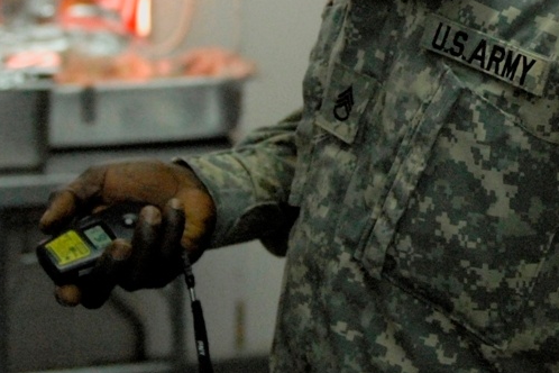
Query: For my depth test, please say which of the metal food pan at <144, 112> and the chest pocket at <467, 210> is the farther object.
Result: The metal food pan.
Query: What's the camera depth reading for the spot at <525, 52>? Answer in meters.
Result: 1.42m.
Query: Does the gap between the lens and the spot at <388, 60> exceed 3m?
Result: No.
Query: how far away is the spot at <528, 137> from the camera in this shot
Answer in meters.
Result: 1.42m.
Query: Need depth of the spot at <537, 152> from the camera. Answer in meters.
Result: 1.42m.
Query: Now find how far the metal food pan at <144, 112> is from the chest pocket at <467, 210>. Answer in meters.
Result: 1.39m.
